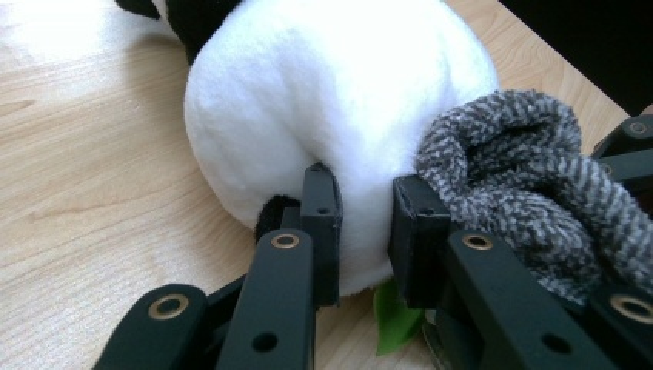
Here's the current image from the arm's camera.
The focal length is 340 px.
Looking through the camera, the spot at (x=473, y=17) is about 15 in away.
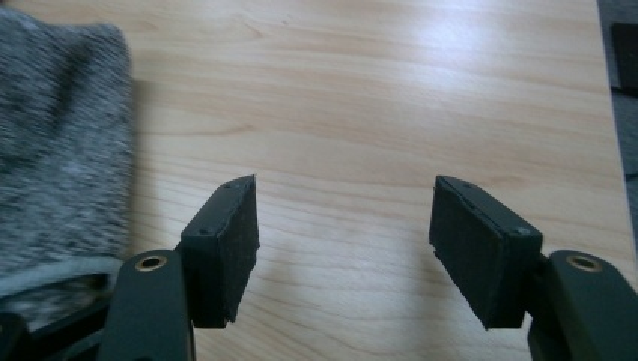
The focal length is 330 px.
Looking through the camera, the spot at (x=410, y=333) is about 4 in away.
